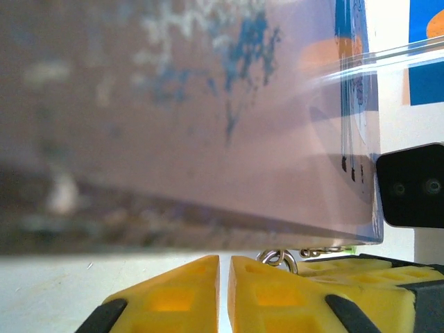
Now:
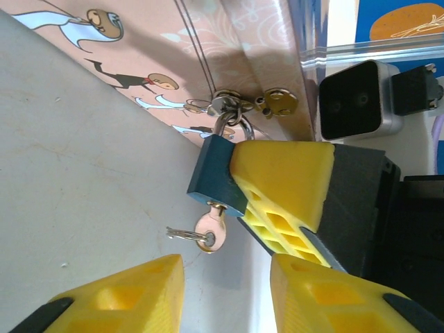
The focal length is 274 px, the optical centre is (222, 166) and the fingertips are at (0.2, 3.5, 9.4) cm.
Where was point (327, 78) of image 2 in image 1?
[385, 155]
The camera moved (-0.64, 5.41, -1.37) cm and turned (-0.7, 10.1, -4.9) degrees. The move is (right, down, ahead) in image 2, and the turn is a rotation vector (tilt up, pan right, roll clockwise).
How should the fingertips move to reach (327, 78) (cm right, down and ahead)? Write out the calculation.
In image 1: (385, 155)
Lens distortion: small
Without the rotation = (385, 155) rotated by (0.7, -10.1, 4.9) degrees = (326, 164)
Shift in y = 164 - 78 = 86 px
Pixels from centre = 164 - 166 = -2 px
Depth = (focal length · move down - pixels from centre · move ahead) / shift = (274 · 5.41 - (-2) · (-1.37)) / 86 = (1482.34 - 2.74) / 86 = 1479.6 / 86 = 17.2 cm
Right of the camera = (x - centre x) · depth / focal length = (327 - 222) · 17.2 / 274 = 6.6 cm
Down from the camera = (y - centre y) · depth / focal length = (78 - 166) · 17.2 / 274 = -5.5 cm
Offset = (right, down, depth) - fingertips = (6.6, -5.5, 17.2) - (0.2, 3.5, 9.4) = (6.4, -9.0, 7.8) cm
Between the fingers? no
